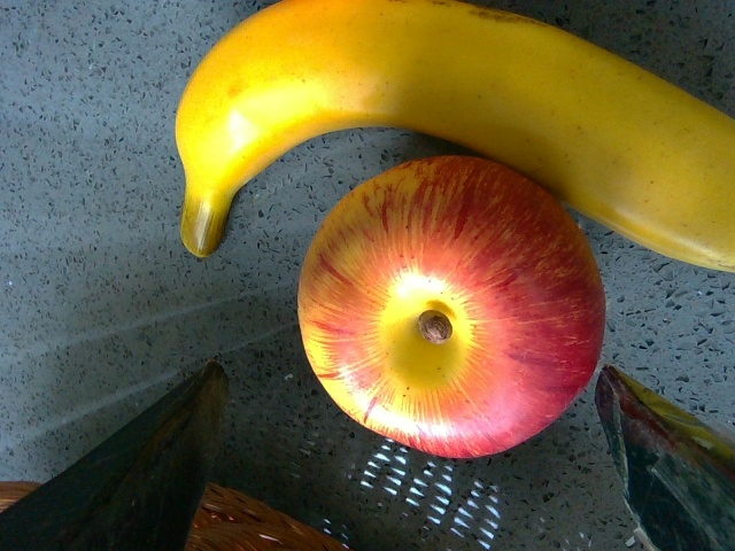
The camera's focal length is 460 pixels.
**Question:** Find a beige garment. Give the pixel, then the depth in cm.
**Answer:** Not found.

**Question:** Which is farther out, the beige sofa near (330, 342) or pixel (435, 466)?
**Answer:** Beige sofa not visible.

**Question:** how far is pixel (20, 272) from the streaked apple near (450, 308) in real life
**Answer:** About 24.4 centimetres.

